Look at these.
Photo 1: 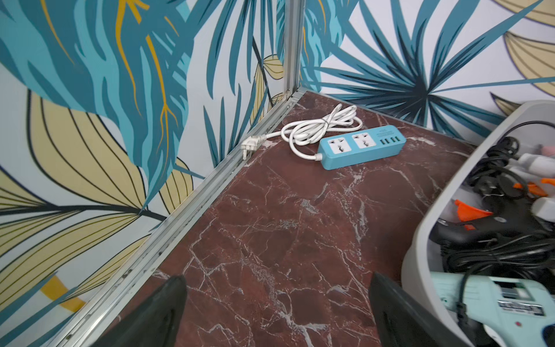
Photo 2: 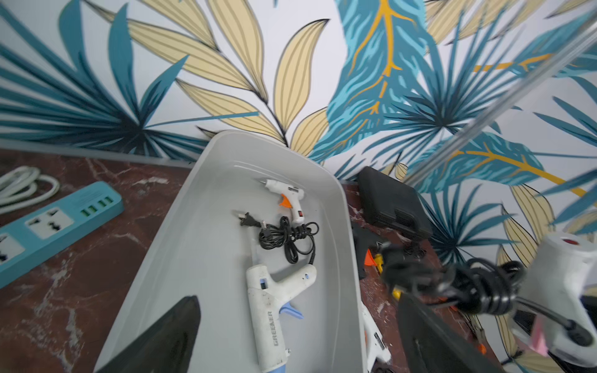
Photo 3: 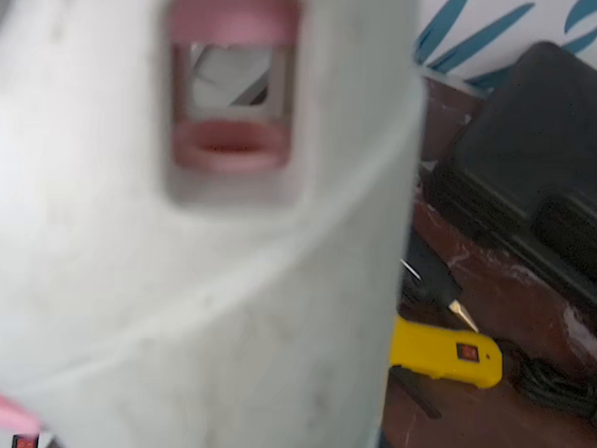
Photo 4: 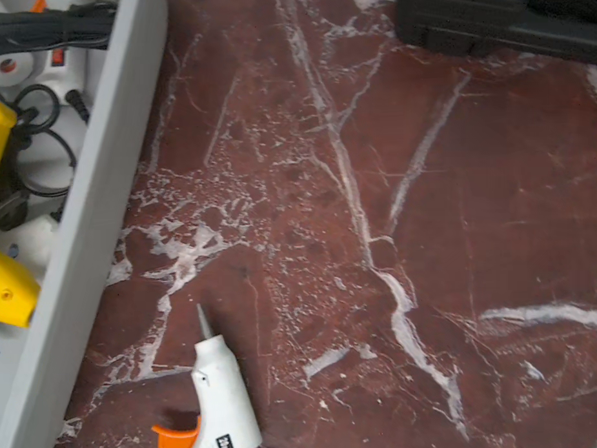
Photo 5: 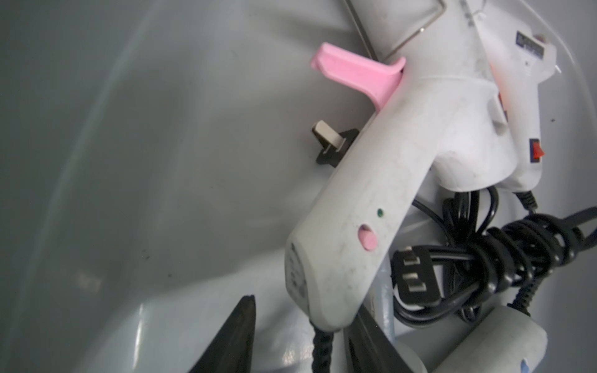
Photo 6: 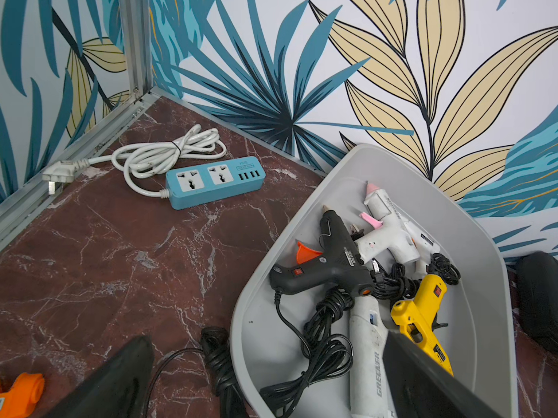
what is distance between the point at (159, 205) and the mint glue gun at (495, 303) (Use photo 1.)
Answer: Best guess: 45.0 cm.
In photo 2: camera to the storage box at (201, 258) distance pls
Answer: Roughly 36.2 cm from the viewpoint.
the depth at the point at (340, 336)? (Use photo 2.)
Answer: Close to 35.6 cm.
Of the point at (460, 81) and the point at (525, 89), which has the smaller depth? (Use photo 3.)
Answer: Closer: the point at (525, 89)
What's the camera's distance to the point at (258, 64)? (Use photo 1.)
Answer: Estimated at 41.8 cm.
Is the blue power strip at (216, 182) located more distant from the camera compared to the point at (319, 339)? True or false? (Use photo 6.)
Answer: true
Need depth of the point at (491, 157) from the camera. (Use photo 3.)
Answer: The point at (491, 157) sits about 40.1 cm away.
